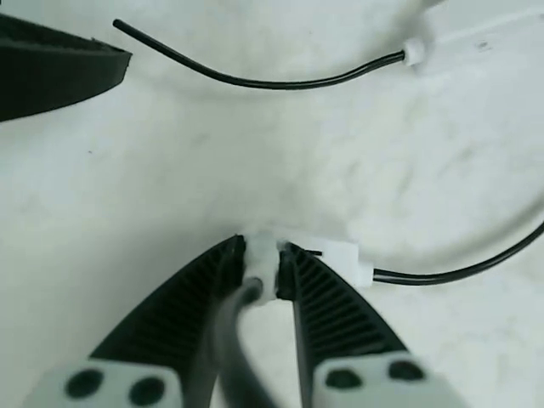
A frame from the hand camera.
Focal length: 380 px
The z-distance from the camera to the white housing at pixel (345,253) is 16 cm.
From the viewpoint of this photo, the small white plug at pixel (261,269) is 13 cm away.
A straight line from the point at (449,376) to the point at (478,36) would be 14 cm long.
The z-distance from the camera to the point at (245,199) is 17 cm.
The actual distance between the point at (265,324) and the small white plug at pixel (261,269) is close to 5 cm.
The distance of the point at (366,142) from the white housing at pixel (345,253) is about 5 cm.
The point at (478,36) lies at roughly 16 cm from the camera.
